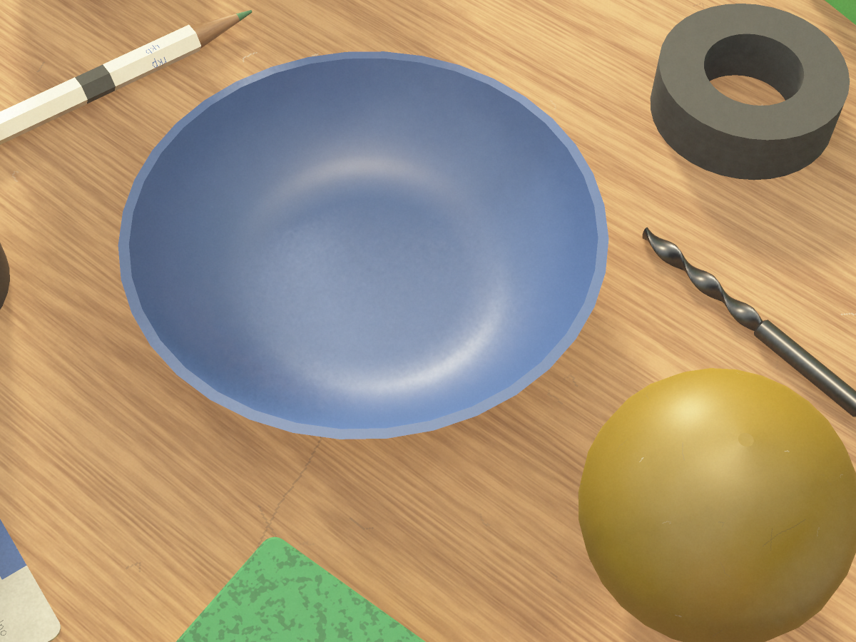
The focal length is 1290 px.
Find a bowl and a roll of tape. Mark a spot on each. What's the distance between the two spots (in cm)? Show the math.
Bowl: at (363, 245), depth ≈ 39.4 cm
Roll of tape: at (762, 57), depth ≈ 43.1 cm
Difference in the image plane ≈ 14.6 cm
Depth difference = 43.1 − 39.4 = 3.7 cm
Total distance = √(difference in the image plane² + depth difference²) = √(14.6² + 3.7²) = 15.1 cm
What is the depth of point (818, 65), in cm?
41.7
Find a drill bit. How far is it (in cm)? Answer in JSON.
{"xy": [760, 327], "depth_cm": 37.6}
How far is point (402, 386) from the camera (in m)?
0.364
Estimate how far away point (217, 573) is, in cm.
33.8
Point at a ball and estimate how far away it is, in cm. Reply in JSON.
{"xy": [719, 507], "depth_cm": 28.1}
